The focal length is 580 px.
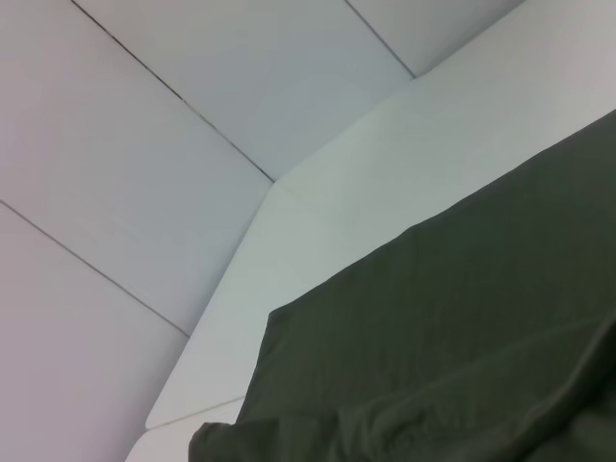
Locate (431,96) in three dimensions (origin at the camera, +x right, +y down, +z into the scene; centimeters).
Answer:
(17.5, -20.3, 87.2)

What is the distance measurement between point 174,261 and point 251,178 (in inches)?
10.02

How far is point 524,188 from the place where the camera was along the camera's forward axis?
1.730ft

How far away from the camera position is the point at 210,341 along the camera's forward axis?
0.91m

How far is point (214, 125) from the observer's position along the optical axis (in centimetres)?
114.9

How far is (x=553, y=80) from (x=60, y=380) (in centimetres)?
76.8

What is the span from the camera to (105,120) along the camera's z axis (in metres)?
1.03

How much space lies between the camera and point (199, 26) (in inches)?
39.69

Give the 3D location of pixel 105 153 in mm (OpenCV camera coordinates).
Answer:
(-361, -137, 1016)

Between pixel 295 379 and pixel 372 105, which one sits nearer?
pixel 295 379

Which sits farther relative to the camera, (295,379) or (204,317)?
(204,317)

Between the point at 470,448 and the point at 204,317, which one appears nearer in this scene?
the point at 470,448

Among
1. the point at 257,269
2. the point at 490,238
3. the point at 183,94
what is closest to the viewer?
the point at 490,238

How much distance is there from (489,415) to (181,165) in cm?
84.3

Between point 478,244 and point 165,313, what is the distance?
2.112 ft

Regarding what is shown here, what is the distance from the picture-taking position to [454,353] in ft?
1.47

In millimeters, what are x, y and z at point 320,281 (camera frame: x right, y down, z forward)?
(8, 61, 732)

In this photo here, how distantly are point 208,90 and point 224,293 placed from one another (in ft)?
1.25

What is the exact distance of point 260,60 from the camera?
102.9cm

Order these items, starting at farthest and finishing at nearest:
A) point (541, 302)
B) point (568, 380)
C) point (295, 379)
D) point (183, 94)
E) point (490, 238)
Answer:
point (183, 94), point (295, 379), point (490, 238), point (541, 302), point (568, 380)

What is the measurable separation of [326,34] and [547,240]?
0.63 metres

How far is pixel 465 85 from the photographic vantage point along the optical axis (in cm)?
80.2

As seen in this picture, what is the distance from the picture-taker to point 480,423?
15.15 inches
